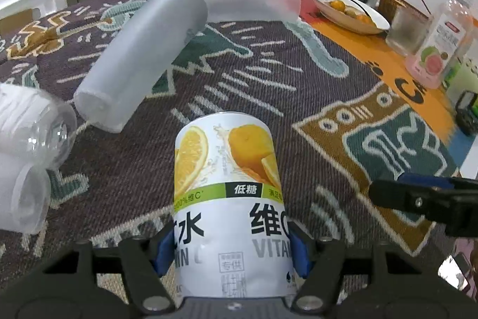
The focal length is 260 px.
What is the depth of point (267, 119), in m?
0.252
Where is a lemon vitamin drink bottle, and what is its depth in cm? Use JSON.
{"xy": [231, 231], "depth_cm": 10.8}
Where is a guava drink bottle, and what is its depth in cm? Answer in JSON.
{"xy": [442, 42], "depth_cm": 31.6}
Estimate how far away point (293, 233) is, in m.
0.119
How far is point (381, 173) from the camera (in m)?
0.231
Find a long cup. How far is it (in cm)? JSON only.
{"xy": [149, 42], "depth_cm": 21.9}
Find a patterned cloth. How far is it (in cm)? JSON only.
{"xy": [342, 130], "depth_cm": 25.5}
